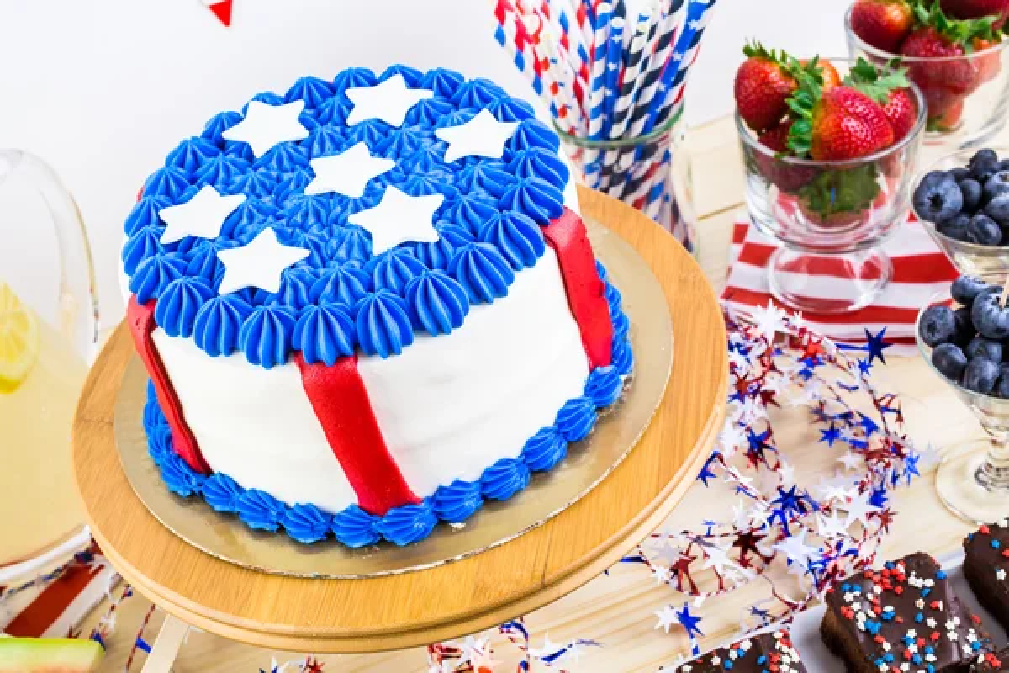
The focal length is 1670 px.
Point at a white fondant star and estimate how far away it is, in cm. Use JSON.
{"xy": [258, 263], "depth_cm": 73.2}
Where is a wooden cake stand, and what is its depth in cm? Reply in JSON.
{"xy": [443, 584], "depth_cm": 72.3}
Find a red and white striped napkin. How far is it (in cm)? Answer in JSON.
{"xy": [848, 327], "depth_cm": 92.9}
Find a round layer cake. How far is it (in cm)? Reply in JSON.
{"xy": [370, 308], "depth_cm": 70.3}
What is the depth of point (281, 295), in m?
0.723
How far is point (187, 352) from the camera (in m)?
0.730
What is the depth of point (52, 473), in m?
0.888
